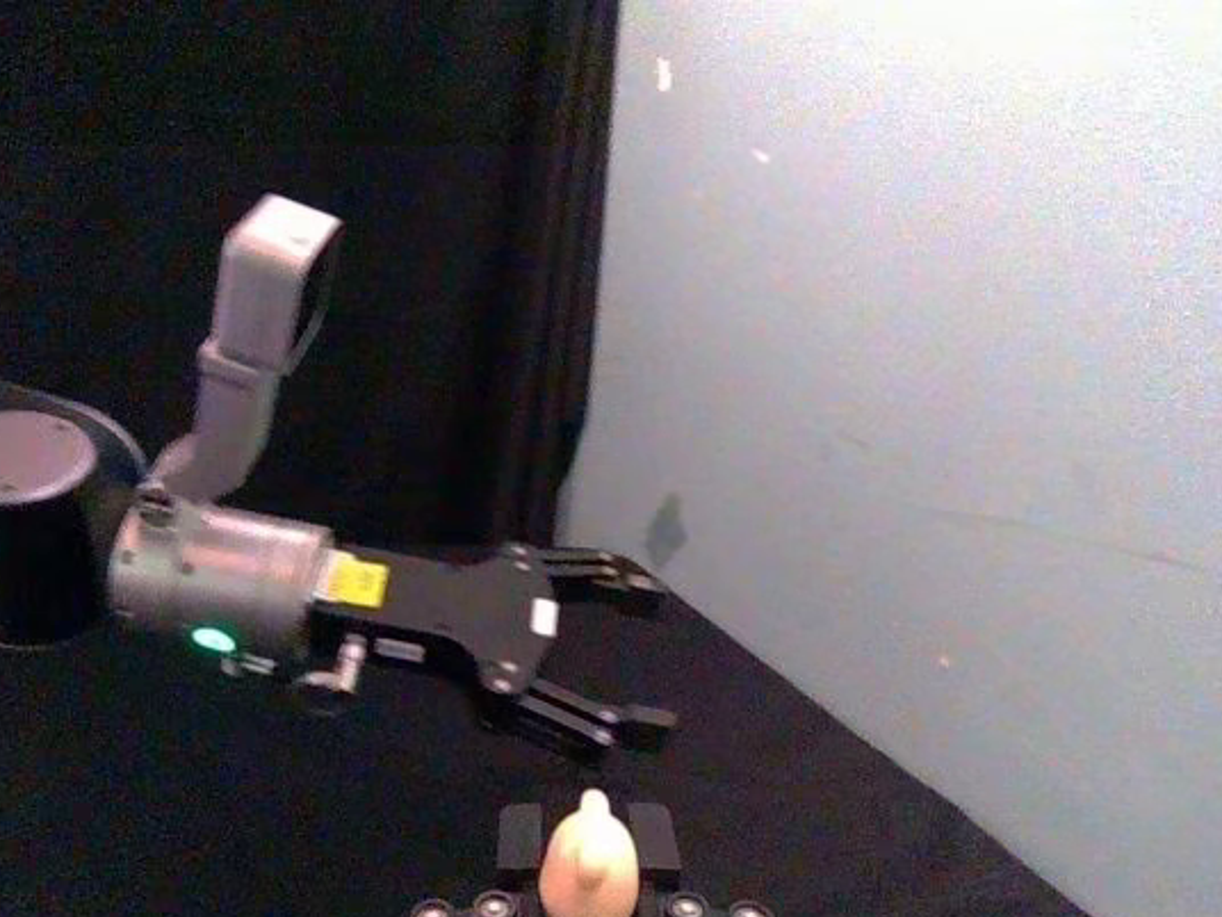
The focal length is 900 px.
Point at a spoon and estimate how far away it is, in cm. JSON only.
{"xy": [587, 867], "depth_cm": 13.5}
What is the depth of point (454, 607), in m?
0.365
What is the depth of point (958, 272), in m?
0.527
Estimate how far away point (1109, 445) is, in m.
0.444
